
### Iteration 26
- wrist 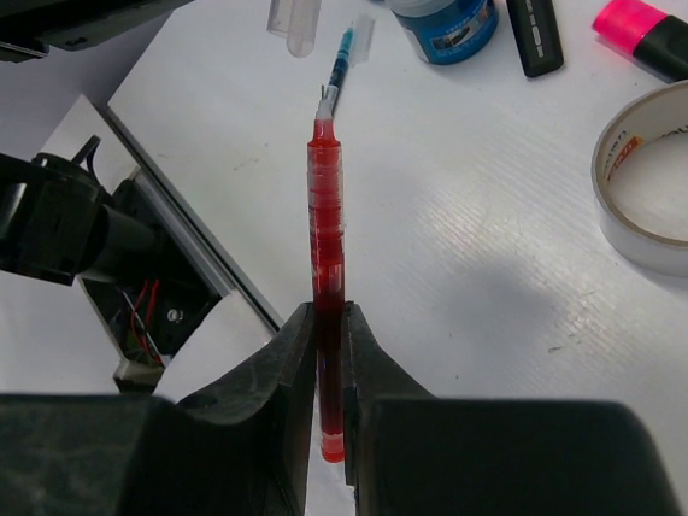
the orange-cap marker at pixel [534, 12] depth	30.0 centimeters
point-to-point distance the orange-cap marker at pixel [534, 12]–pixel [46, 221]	35.3 centimeters
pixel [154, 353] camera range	40.6 centimeters
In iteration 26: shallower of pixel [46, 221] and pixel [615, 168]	Pixel [615, 168]
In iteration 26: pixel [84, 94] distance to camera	59.9 centimeters

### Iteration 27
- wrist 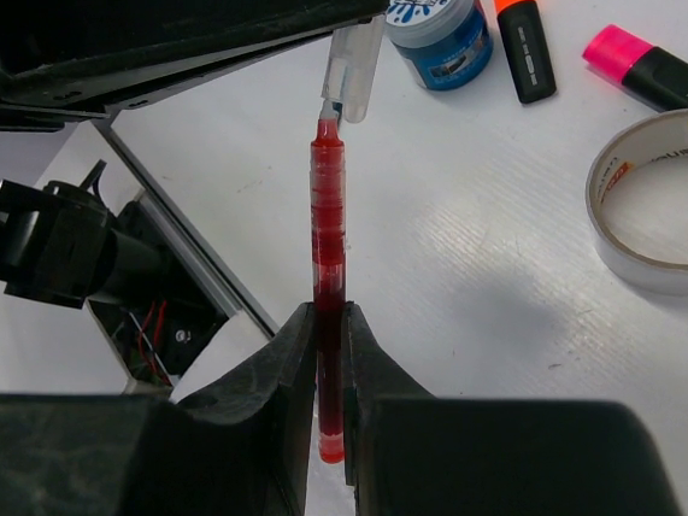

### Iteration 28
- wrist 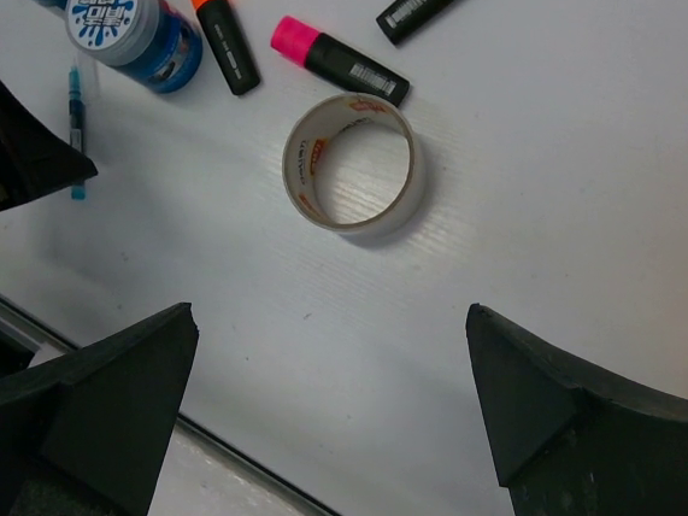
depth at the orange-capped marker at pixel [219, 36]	34.9 centimeters
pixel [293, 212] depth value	33.9 centimeters
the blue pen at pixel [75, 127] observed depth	39.6 centimeters

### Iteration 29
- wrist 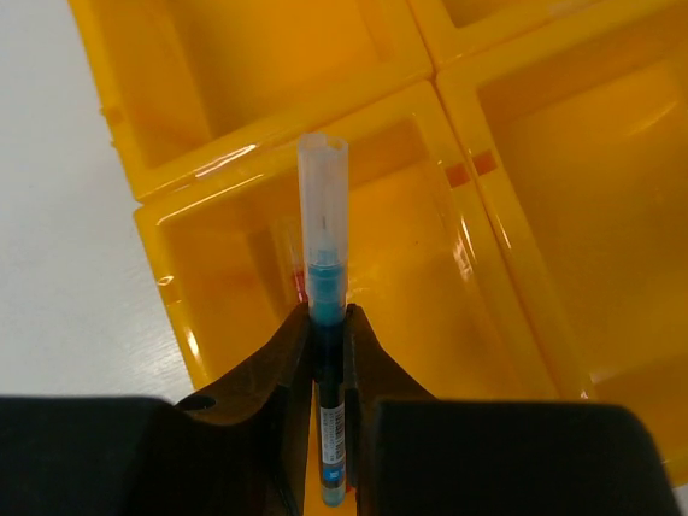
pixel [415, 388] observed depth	8.4 centimeters
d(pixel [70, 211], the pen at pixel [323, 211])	22.3 centimeters
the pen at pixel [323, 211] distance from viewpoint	10.7 centimeters
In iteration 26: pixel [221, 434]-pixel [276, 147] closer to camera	Pixel [221, 434]
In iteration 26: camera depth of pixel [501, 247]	28.3 centimeters

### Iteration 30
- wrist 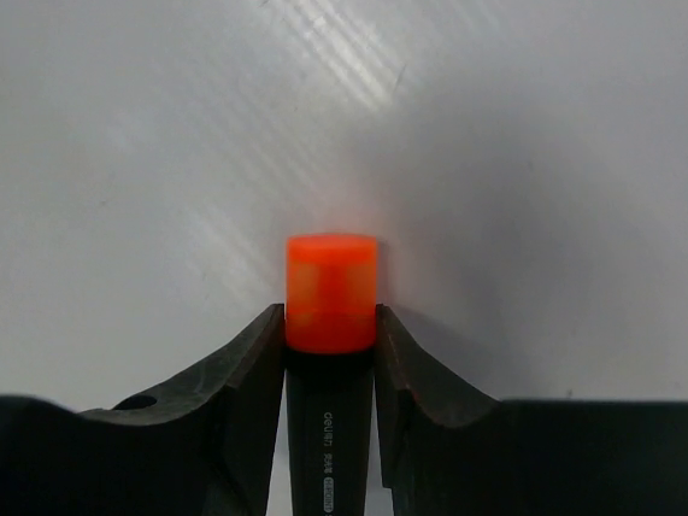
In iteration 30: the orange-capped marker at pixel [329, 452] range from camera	13.9 centimeters
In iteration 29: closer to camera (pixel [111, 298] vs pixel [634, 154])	Pixel [634, 154]
